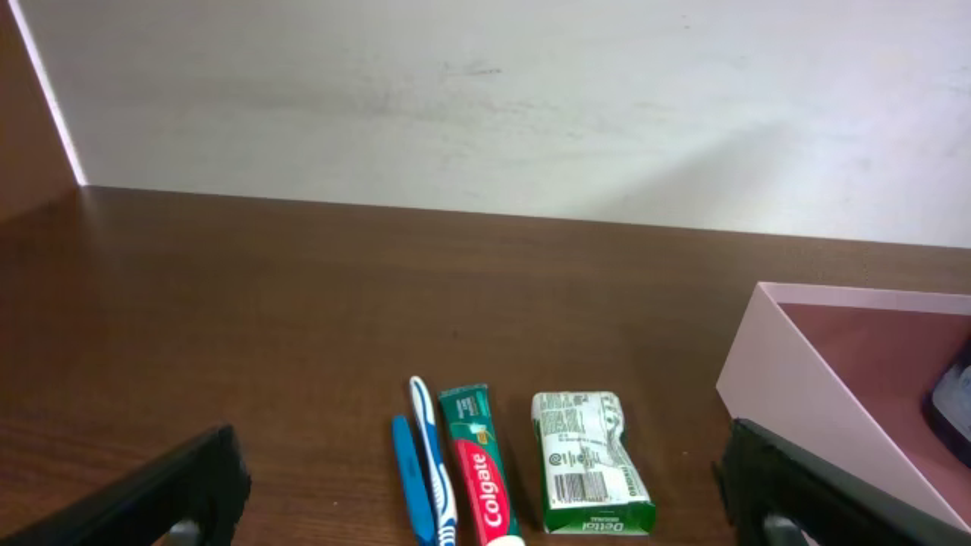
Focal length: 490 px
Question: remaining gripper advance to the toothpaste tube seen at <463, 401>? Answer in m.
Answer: Estimated 0.187 metres.

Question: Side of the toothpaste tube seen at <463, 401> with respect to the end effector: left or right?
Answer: Hmm, left.

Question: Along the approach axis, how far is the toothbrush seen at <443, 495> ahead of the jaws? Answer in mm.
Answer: 114 millimetres or so.

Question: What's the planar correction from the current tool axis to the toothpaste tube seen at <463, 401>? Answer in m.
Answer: It's 0.016 metres to the left and 0.148 metres down in the gripper's frame.

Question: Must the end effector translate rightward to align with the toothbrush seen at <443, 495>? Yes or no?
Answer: no

